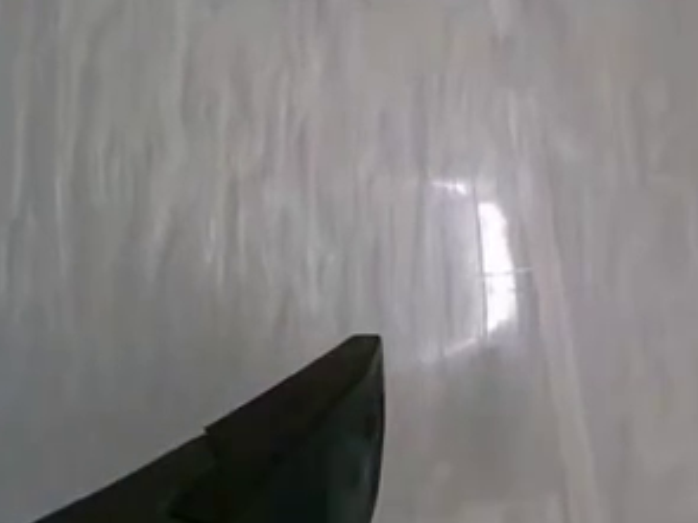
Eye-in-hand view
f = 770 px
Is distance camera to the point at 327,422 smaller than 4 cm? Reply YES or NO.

NO

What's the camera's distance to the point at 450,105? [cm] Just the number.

20.5

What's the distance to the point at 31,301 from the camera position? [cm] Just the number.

19.3

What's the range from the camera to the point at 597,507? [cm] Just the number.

18.8

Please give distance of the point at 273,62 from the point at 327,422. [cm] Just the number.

14.2

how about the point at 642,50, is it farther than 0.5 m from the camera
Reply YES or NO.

NO

